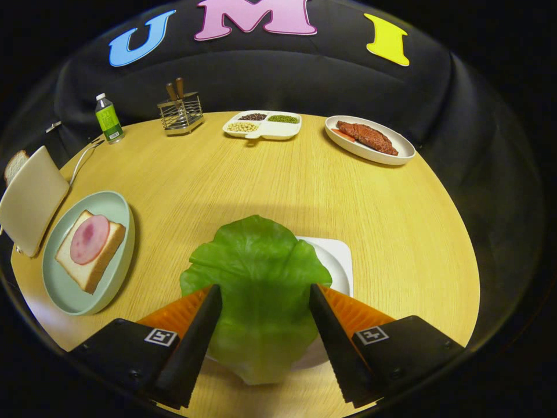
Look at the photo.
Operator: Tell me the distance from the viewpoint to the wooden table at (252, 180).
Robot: 26.7 centimeters
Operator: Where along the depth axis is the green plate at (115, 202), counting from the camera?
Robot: 19.5 centimeters
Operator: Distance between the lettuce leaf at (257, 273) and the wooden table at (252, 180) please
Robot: 16.4 centimeters
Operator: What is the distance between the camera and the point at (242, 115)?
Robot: 43.9 centimeters
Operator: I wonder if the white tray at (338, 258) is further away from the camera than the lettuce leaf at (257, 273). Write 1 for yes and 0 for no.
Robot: 1
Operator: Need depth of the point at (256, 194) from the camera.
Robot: 24.6 centimeters
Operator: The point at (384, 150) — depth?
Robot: 31.7 centimeters
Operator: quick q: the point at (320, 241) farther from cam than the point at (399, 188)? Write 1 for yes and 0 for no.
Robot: 0
